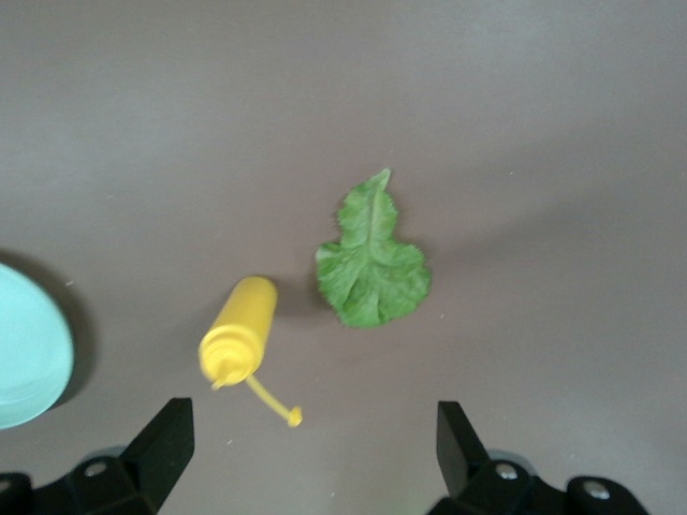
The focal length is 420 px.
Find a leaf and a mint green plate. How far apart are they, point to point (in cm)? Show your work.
Leaf: pixel (373, 278), depth ≈ 44.7 cm
Mint green plate: pixel (37, 346), depth ≈ 44.4 cm
Offset across the image ≈ 37.0 cm
Depth offset = 44.7 − 44.4 = 0.3 cm
Distance = √(offset across the image² + depth offset²) = √(37.0² + 0.3²) = 37.0 cm
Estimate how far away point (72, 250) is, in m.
0.426
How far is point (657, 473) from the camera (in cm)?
56.2
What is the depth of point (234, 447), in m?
0.504
